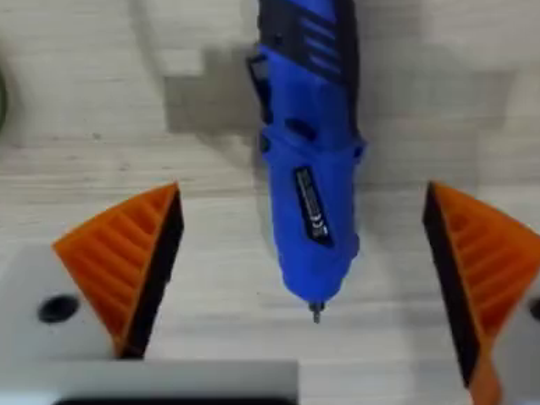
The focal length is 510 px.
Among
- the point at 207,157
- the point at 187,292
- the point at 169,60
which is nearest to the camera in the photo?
the point at 169,60

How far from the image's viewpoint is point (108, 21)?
10.24 inches

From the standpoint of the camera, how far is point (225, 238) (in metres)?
0.33

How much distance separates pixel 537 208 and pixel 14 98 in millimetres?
316

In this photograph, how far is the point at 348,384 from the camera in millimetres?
397

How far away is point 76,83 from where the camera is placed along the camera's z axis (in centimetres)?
27.7

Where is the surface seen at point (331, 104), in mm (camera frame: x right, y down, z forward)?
(30, -48, 243)

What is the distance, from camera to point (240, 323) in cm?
36.5

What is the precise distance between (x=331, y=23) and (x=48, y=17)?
14.5 centimetres

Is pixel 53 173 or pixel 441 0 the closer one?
pixel 441 0

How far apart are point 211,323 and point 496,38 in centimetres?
25.6

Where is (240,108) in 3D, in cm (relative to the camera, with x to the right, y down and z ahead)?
(-1.6, -5.3, 28.3)

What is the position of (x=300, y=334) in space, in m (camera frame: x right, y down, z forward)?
(0.022, 0.094, 0.370)

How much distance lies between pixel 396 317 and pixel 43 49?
280mm

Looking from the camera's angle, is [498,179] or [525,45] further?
[498,179]

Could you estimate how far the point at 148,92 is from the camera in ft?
0.92

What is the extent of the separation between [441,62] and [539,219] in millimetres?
129

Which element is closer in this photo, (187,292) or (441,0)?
(441,0)

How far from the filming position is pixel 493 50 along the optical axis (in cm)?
26.6

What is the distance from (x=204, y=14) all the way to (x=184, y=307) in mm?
197

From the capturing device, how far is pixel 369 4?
255 millimetres

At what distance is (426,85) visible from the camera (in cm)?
27.6

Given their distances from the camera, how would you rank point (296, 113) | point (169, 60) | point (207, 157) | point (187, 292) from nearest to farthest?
point (296, 113), point (169, 60), point (207, 157), point (187, 292)
